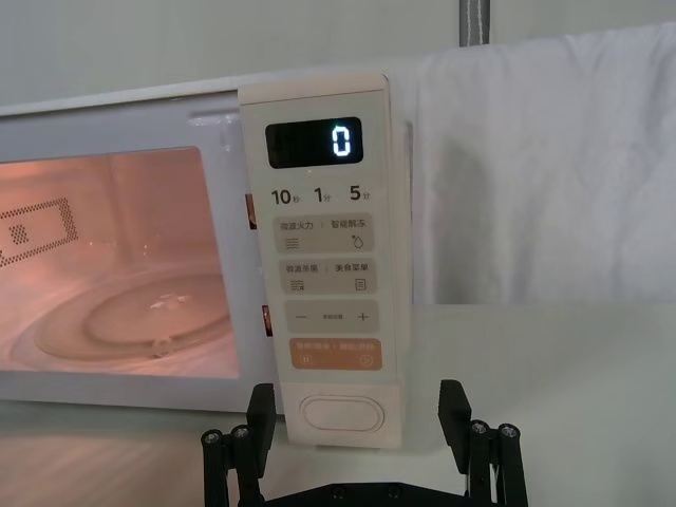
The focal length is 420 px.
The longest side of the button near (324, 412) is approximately 0.056 metres.
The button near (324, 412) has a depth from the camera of 0.279 metres.
